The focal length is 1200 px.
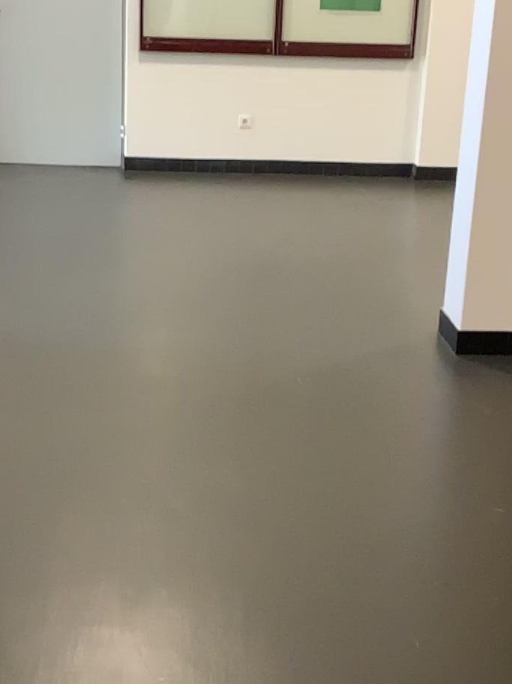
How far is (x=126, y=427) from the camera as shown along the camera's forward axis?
3687mm

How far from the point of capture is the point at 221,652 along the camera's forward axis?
2.55 metres

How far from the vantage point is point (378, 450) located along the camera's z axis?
3639 mm

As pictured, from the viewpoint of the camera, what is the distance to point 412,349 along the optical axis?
458 cm

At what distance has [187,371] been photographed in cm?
419

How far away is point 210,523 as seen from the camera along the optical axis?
311 centimetres

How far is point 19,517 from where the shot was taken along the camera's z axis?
10.1 ft

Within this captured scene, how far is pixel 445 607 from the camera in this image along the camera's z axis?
2784mm
